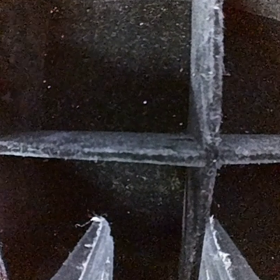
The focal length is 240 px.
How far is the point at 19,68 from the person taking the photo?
0.10 meters

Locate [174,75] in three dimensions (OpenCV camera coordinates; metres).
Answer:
(0.017, -0.032, 0.116)

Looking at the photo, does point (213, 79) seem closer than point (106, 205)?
Yes

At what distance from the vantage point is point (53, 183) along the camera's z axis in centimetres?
12.4

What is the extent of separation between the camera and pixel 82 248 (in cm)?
6.0

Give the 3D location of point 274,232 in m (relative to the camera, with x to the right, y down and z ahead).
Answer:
(0.081, 0.056, 0.122)

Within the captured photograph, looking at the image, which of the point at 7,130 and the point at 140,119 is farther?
the point at 140,119

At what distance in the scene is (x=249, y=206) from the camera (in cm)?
12.3

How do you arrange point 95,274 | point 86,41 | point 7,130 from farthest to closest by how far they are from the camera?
1. point 86,41
2. point 7,130
3. point 95,274

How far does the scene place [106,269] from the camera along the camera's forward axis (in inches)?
2.73

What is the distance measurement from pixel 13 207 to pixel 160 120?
8.3 cm

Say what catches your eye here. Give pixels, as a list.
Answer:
- divider (201,84)

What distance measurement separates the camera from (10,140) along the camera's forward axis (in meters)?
0.08

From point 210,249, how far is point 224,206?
0.225 feet

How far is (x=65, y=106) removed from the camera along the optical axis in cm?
12.4

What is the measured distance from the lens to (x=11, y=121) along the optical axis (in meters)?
0.10

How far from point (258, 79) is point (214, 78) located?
2.18 inches

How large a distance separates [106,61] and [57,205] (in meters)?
0.08
